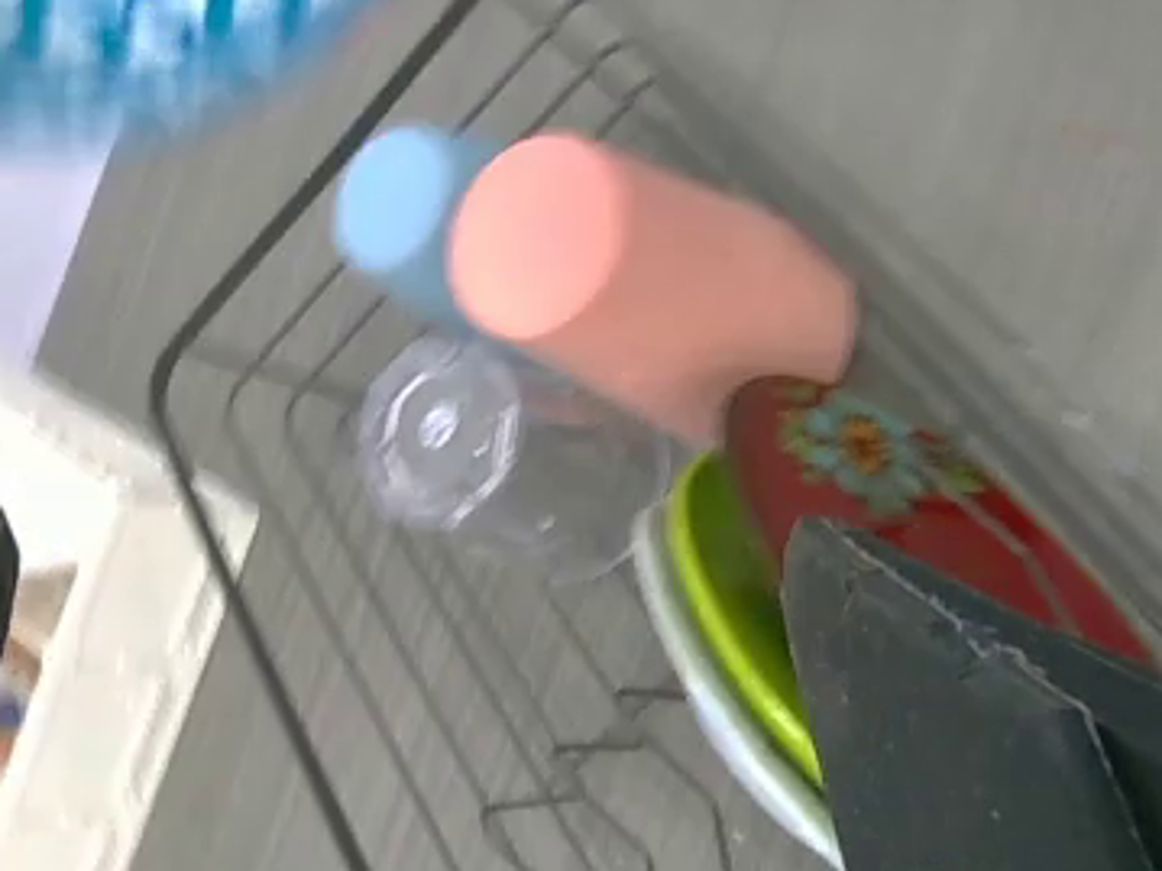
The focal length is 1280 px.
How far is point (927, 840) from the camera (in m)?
0.108
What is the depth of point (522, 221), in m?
0.364
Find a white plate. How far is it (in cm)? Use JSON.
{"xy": [733, 730], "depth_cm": 30.1}
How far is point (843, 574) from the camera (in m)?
0.128
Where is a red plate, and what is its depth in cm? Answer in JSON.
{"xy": [817, 451], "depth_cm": 37.6}
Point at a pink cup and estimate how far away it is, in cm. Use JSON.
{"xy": [629, 276], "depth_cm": 34.9}
